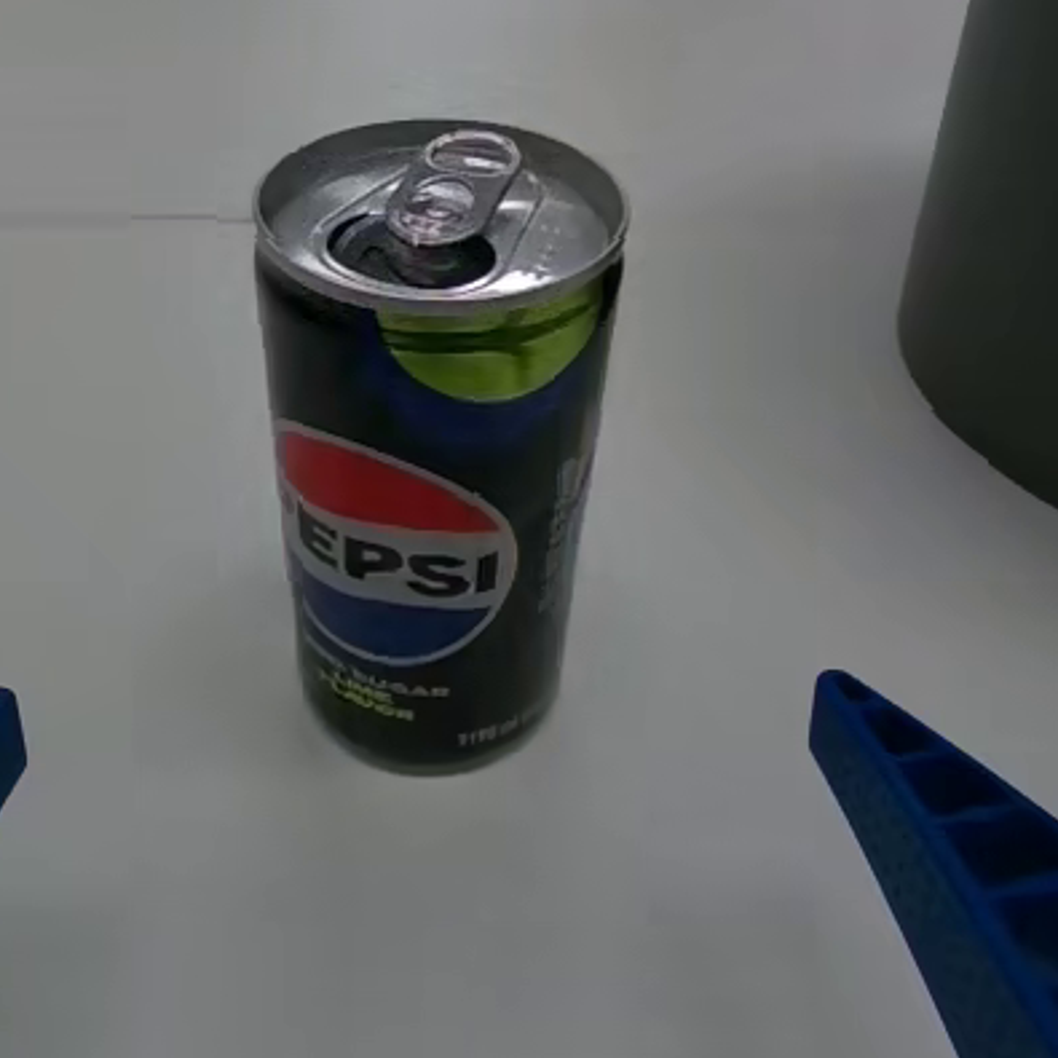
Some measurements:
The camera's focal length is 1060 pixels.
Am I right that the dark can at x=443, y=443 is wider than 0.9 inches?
yes
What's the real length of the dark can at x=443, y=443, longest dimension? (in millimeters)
114 millimeters
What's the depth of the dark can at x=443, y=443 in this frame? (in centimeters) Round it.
14 centimeters
